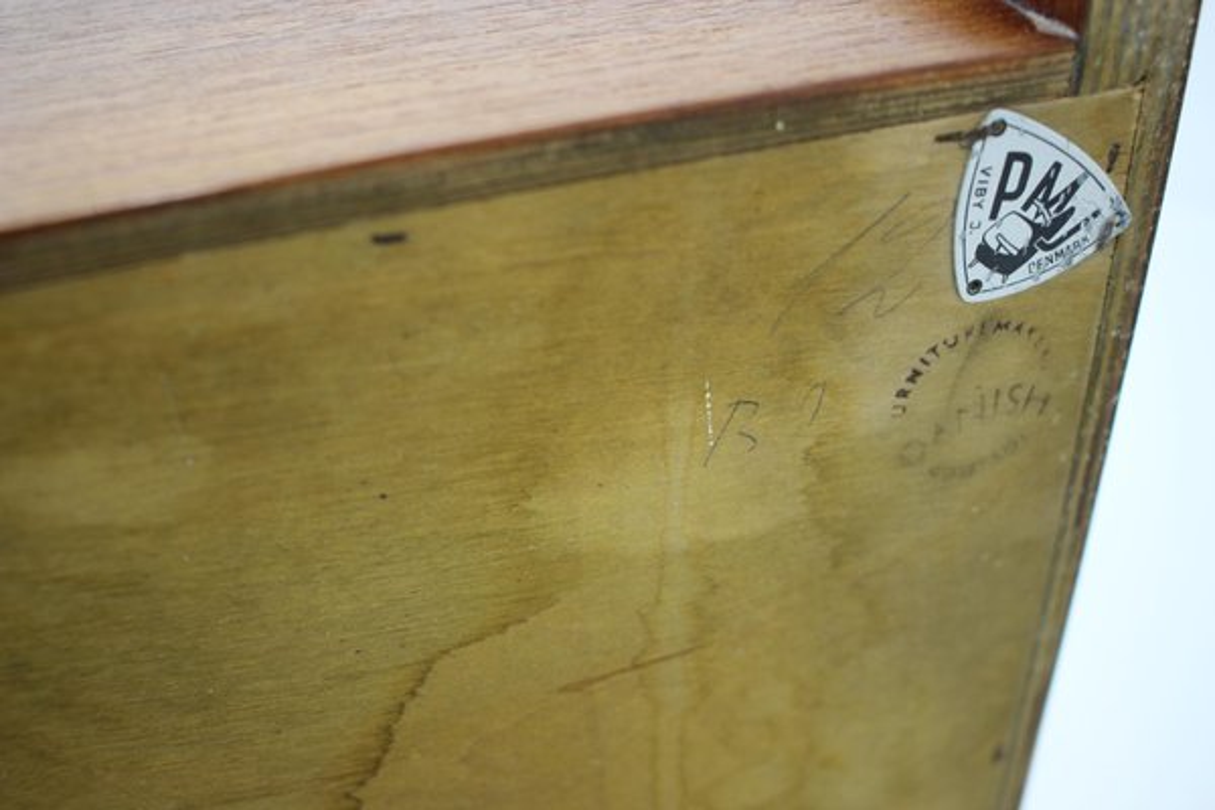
Side to side, the width of the shield-shaped badge is about 0.032 meters.
From the lens, the shield-shaped badge is about 0.302 meters away.
